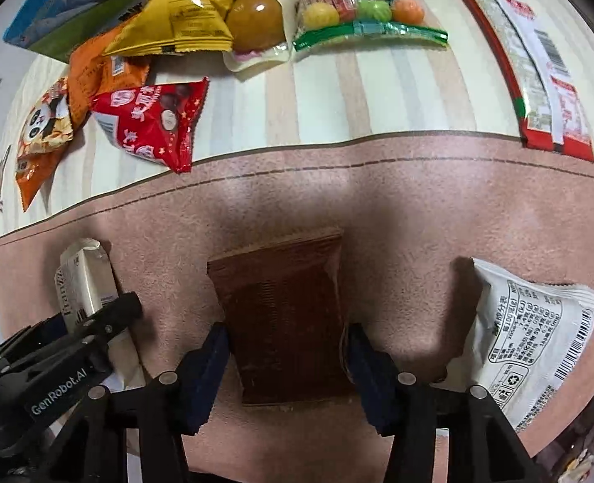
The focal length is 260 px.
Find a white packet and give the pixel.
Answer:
(528, 333)

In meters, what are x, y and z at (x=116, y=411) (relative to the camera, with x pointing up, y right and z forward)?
(-0.052, -0.056, 0.051)

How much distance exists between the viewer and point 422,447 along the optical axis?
43 millimetres

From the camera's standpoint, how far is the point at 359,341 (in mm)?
98

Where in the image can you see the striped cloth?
(330, 101)

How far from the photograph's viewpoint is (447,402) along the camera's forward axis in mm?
60

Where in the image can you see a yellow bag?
(189, 17)

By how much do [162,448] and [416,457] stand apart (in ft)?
0.209

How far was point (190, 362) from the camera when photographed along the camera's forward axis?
0.082 m

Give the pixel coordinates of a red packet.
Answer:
[155,125]

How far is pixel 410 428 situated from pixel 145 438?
0.071m

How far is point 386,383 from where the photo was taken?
0.238 ft

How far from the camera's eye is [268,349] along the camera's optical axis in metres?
0.109

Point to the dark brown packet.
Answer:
(283, 317)

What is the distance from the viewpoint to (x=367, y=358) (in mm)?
87

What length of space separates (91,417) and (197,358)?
4.8 centimetres

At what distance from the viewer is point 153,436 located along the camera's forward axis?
44 millimetres

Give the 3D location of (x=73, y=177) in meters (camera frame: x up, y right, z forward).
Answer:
(0.055, -0.173, 0.138)
